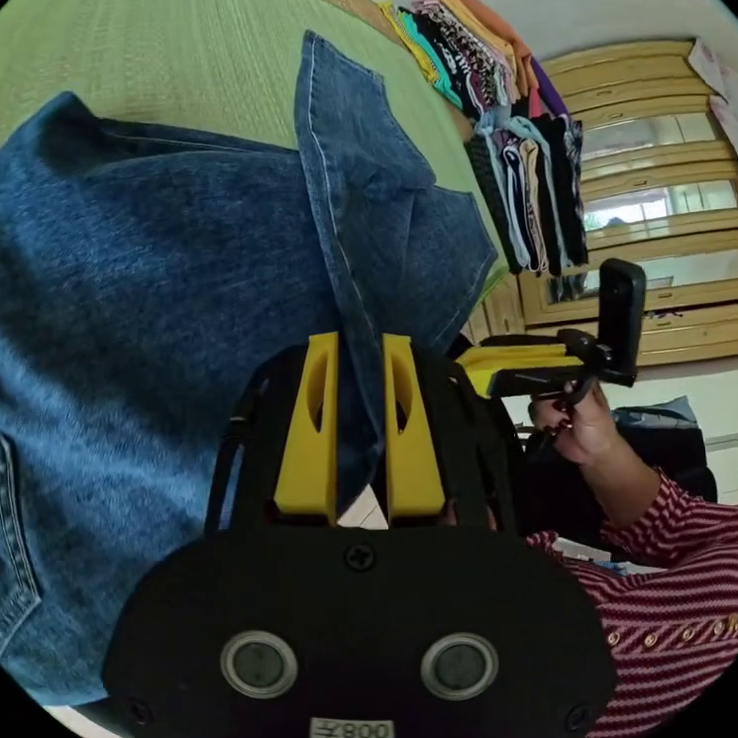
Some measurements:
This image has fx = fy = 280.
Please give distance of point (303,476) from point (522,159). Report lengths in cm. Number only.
75
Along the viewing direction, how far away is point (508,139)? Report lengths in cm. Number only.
47
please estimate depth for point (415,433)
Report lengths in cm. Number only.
8
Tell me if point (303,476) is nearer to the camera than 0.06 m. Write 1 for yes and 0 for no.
0
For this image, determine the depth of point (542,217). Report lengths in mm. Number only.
528
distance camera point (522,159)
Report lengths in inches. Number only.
19
